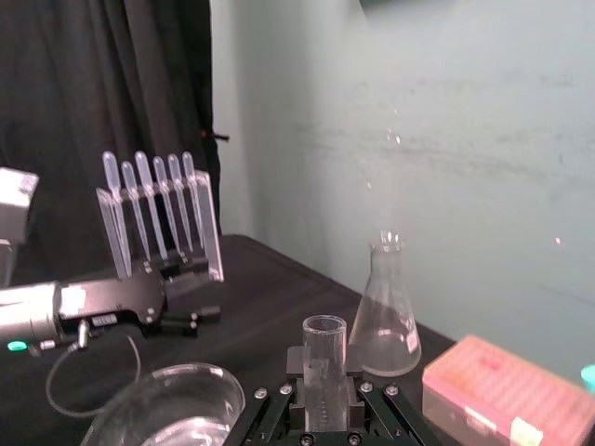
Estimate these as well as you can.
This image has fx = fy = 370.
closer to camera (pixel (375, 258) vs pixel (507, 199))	Pixel (375, 258)
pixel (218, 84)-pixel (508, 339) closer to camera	Pixel (508, 339)
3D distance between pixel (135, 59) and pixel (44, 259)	26.1 inches
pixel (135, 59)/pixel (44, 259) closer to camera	Pixel (135, 59)
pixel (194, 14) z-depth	40.7 inches
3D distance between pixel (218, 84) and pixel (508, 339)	47.6 inches
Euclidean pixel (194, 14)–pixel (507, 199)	37.5 inches
